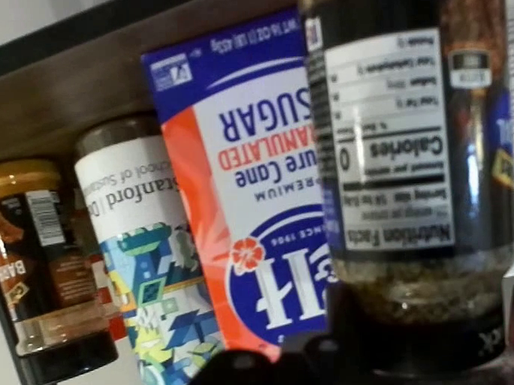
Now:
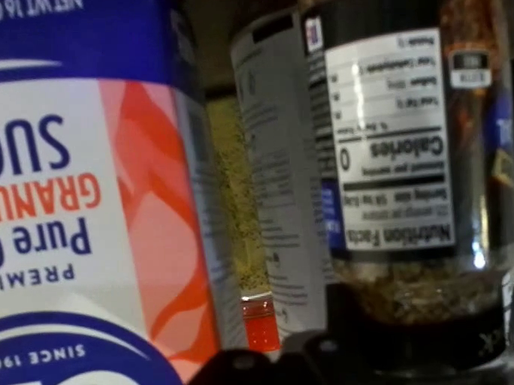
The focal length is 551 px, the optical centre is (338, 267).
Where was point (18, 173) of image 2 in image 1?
[286, 124]
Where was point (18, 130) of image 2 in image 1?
[284, 99]
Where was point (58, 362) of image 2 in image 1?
[317, 235]
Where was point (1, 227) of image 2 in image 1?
[278, 158]
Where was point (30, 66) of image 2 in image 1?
[288, 61]
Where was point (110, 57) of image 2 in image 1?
hidden
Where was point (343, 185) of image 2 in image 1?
moved
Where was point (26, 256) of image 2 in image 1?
[294, 173]
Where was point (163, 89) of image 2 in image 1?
hidden
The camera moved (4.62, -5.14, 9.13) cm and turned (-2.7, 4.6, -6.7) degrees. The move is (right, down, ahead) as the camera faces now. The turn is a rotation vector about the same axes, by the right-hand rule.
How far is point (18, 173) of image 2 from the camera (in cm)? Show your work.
Match in image 1: (286, 124)
Lens distortion: small
Without the rotation = (286, 124) rotated by (2.7, -4.6, 6.7) degrees = (259, 87)
Shift in x = 259 − 18 = 241 px
Pixels from centre = 259 − 338 = -79 px
Depth = (focal length × move right − pixels from centre × move ahead) ÷ shift = (551 × 4.62 − (-79) × 9.13) ÷ 241 = (2545.62 − (-721.27)) ÷ 241 = 3266.89 ÷ 241 = 13.6 cm
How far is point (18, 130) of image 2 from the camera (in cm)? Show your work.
Match in image 1: (284, 99)
Lens distortion: small
Without the rotation = (284, 99) rotated by (2.7, -4.6, 6.7) degrees = (260, 60)
Shift in x = 260 − 18 = 242 px
Pixels from centre = 260 − 338 = -78 px
Depth = (focal length × move right − pixels from centre × move ahead) ÷ shift = (551 × 4.62 − (-78) × 9.13) ÷ 242 = (2545.62 − (-712.14)) ÷ 242 = 3257.76 ÷ 242 = 13.5 cm
